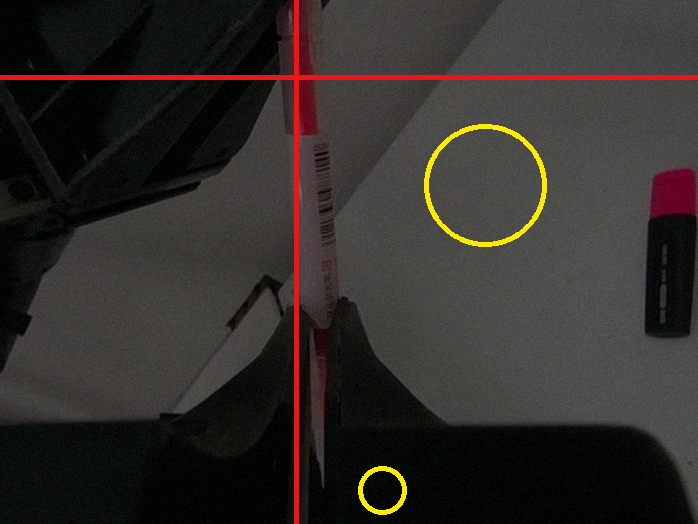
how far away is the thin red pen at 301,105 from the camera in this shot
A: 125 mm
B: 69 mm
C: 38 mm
A: 125 mm
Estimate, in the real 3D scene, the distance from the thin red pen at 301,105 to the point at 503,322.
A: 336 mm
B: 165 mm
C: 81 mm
A: 336 mm
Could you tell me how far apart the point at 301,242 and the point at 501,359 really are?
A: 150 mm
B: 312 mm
B: 312 mm
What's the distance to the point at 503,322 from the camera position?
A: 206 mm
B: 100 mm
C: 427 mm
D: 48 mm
C: 427 mm
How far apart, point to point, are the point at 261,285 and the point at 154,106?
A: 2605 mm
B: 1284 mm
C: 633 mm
C: 633 mm
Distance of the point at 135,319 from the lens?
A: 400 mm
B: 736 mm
B: 736 mm
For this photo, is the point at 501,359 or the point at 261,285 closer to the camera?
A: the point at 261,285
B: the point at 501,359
B: the point at 501,359
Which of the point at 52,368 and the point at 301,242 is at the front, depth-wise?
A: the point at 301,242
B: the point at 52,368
A: the point at 301,242
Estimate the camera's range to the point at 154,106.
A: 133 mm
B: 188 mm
A: 133 mm
